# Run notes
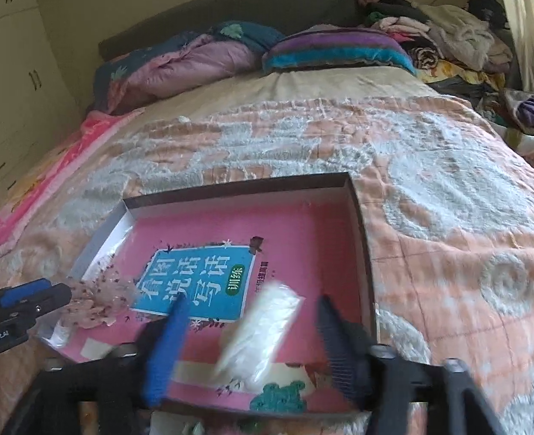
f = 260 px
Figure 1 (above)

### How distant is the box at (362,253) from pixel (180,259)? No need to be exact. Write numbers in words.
Seven inches.

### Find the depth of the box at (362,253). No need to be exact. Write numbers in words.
Eight inches.

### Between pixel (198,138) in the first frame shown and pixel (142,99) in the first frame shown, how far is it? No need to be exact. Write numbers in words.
Thirty-four inches.

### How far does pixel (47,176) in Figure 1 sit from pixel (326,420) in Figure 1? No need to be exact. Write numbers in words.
Thirty-eight inches.

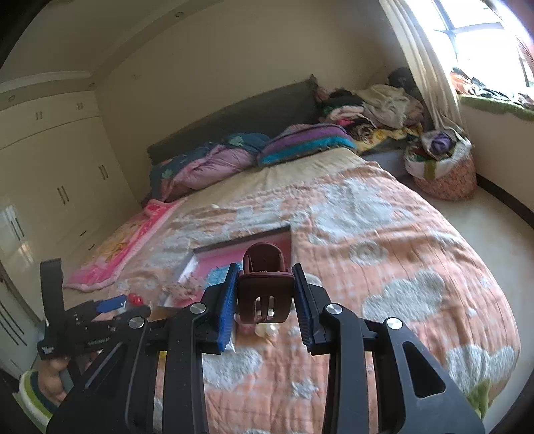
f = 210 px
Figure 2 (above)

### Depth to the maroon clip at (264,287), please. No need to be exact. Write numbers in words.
Four inches.

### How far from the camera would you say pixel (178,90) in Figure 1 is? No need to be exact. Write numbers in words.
Forty-four inches.

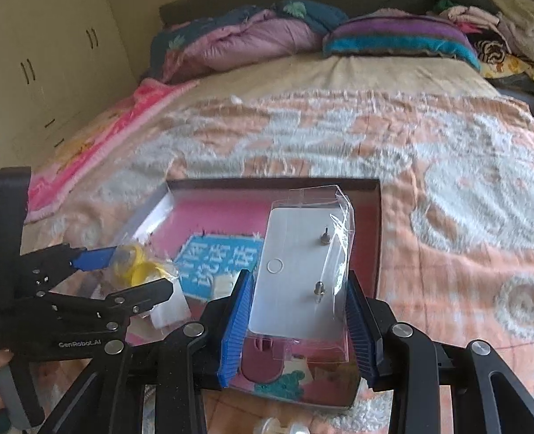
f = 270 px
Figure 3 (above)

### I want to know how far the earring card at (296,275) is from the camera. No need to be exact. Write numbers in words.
Five inches.

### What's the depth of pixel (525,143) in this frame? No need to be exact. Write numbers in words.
Twelve inches.

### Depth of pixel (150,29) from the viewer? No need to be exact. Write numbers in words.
Seventy-nine inches.

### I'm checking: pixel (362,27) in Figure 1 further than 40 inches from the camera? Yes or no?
Yes.

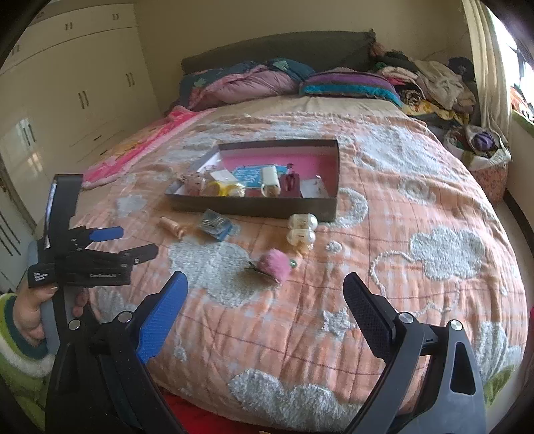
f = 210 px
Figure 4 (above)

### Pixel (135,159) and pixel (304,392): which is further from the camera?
Pixel (135,159).

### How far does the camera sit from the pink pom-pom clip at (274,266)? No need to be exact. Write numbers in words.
Eight inches.

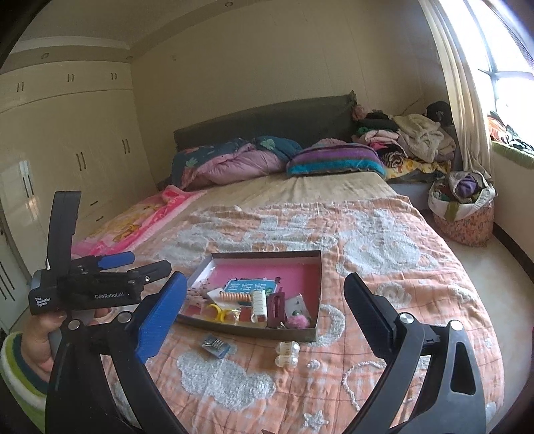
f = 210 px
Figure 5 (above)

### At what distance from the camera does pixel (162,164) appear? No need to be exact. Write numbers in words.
One hundred five inches.

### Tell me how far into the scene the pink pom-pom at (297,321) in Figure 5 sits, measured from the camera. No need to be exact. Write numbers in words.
Twelve inches.

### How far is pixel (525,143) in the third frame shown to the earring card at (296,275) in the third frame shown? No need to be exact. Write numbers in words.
Nineteen inches.

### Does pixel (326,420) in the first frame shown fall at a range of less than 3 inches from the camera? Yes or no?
No.

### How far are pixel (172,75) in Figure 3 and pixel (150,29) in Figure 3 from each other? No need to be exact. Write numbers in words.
Sixty inches.

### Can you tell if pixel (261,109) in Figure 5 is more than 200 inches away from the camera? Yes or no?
No.

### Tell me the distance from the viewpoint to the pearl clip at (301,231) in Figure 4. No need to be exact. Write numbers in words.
Ten inches.

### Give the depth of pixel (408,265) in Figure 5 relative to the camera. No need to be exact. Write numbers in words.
Fifteen inches.

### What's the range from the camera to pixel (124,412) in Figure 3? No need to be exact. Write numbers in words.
Two inches.

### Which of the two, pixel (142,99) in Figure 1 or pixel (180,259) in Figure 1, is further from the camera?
Pixel (142,99) in Figure 1.

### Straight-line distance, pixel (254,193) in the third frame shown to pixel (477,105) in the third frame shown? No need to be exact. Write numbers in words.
Nineteen inches.

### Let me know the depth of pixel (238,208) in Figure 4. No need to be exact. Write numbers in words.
Twelve inches.

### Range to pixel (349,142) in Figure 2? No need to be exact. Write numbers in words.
Forty-six inches.

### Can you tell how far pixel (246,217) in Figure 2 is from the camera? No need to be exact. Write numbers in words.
Twenty-nine inches.

